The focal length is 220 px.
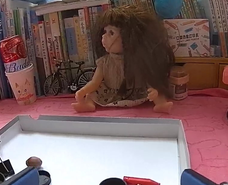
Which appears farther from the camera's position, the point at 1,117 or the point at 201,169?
the point at 1,117

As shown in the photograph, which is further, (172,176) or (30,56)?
(30,56)

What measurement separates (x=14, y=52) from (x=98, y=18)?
0.729ft

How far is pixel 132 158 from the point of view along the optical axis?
1.032ft

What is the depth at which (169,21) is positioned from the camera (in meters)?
0.53

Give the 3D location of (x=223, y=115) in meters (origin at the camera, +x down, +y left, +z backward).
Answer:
(0.044, -0.227, -0.425)

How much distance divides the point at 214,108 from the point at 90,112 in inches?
10.76

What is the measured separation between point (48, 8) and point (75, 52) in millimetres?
146

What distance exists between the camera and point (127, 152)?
330mm

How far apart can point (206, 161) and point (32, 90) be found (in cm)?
46.4

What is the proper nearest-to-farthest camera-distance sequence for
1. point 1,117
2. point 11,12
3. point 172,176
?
point 172,176, point 1,117, point 11,12

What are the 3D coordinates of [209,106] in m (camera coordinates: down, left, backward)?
(0.028, -0.212, -0.472)

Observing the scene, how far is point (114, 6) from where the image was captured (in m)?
0.57

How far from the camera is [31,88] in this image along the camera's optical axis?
1.881 ft

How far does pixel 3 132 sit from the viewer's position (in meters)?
0.36

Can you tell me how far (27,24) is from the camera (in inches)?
23.11

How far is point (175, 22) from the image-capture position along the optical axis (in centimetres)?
52.8

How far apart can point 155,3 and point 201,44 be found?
0.518 ft

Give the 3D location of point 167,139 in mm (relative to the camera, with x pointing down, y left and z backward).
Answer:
(76, -88, -351)

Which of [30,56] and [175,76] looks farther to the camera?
[30,56]

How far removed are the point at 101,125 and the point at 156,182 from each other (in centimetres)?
15.4

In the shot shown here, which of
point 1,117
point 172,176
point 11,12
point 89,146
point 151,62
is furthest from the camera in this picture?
point 11,12

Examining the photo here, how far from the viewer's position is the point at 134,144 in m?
0.35
